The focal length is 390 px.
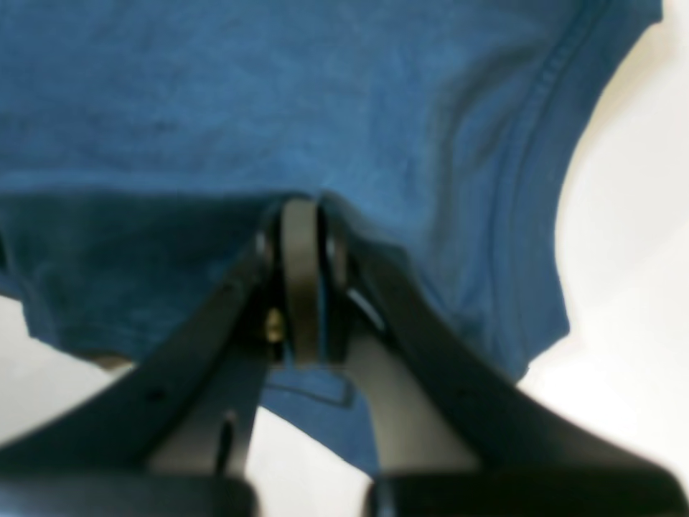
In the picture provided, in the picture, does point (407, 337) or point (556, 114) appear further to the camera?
point (556, 114)

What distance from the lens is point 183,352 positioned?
0.066 m

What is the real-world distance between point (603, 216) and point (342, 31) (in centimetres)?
15.4

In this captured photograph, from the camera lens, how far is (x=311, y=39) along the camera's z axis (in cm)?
21.0

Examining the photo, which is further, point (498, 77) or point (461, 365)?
point (498, 77)

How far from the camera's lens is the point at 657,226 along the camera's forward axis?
177mm

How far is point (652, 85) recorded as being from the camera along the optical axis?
182 millimetres

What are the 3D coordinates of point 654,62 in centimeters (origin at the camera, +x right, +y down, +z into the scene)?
(13.7, -8.7, 18.3)

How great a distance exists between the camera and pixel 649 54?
0.183 metres

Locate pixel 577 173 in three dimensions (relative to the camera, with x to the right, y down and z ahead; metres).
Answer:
(0.103, -0.038, 0.182)

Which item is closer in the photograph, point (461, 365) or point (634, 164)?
point (461, 365)

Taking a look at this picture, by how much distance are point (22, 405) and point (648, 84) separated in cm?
37.2

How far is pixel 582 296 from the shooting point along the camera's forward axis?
0.584ft

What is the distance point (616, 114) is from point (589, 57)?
0.028 m

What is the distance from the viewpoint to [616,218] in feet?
0.585

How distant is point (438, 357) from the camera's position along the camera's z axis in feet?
0.217
